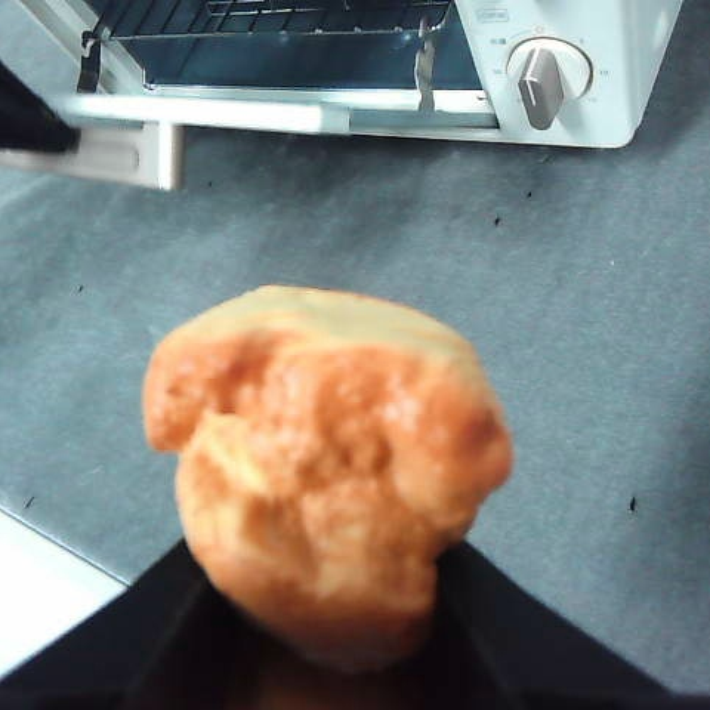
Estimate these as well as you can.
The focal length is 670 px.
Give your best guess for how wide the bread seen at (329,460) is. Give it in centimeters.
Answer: 4.5 cm
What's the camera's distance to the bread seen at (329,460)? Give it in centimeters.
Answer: 7.8 cm
